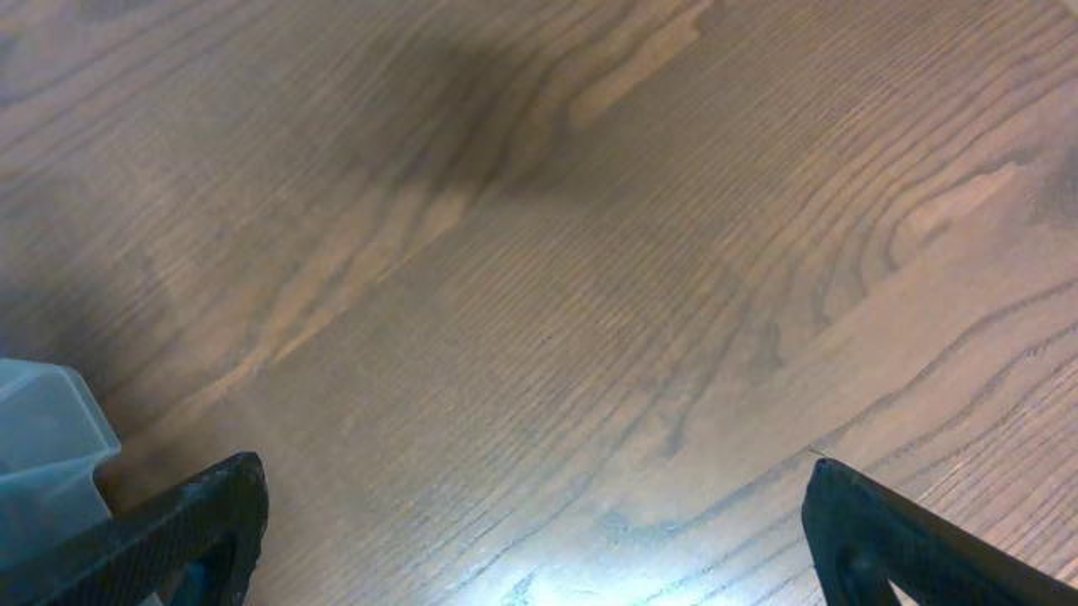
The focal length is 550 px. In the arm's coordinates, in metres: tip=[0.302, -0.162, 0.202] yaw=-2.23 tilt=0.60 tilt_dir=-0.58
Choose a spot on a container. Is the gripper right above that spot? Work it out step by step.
Container: pixel (41, 440)
Going straight down, the gripper lands at: (555, 428)
Gap right in the picture ≈ -0.289 m
Gap up in the picture ≈ -0.009 m
Picture right, in the arm's axes = (cos(yaw), sin(yaw)) = (cos(-2.23), sin(-2.23)) = (-0.612, -0.790)
Picture up, in the arm's axes = (-sin(yaw), cos(yaw)) = (0.790, -0.612)
Move = gap right × picture right + gap up × picture up = -0.289 × (-0.612, -0.790) + (-0.009) × (0.790, -0.612) = (0.170, 0.234) m
Target = tip + move = (0.302, -0.162) + (0.170, 0.234) = (0.472, 0.072) m
Length of the move = √(0.170² + 0.234²) = 0.289 m
Lined up (within 0.02 m)? 0.289 ≥ 0.02, so no
